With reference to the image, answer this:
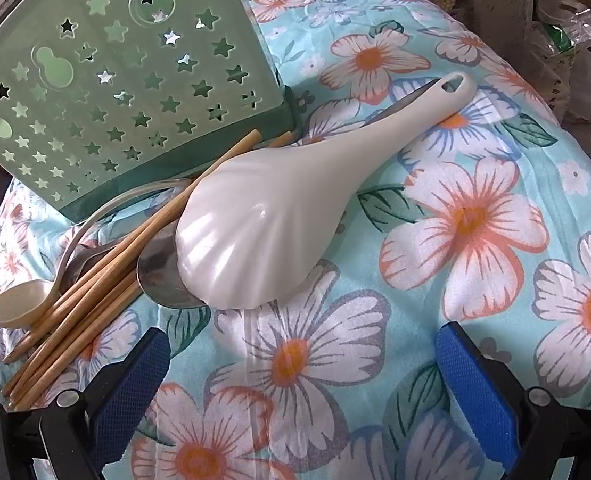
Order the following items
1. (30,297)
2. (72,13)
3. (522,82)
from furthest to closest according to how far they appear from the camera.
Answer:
(30,297) → (522,82) → (72,13)

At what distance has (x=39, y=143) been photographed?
14.4 centimetres

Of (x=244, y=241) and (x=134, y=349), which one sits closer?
(x=134, y=349)

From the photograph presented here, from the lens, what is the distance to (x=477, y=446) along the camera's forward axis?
7.7 centimetres

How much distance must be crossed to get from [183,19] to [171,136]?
0.07 metres

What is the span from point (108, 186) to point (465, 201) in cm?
20.1

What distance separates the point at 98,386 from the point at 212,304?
0.06 metres

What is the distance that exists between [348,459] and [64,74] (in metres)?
0.20

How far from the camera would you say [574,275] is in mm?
92

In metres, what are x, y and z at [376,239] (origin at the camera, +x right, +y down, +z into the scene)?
(0.032, 0.000, 0.127)

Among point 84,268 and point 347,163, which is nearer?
point 347,163

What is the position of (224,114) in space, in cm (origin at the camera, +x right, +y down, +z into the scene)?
(-3.7, -6.6, 15.9)

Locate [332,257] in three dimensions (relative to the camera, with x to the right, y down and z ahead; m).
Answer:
(0.015, 0.007, 0.129)

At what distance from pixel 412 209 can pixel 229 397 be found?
10.4cm

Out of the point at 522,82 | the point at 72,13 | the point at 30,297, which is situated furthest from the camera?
the point at 30,297

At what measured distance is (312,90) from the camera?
0.616 ft

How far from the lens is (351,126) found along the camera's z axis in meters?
0.16

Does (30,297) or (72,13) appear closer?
(72,13)

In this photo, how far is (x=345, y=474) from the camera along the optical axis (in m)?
0.09

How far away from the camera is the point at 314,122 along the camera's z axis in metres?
0.17

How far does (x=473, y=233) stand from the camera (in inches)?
4.52

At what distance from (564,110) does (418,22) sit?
691 millimetres

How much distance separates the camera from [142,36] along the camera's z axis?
11.3 cm
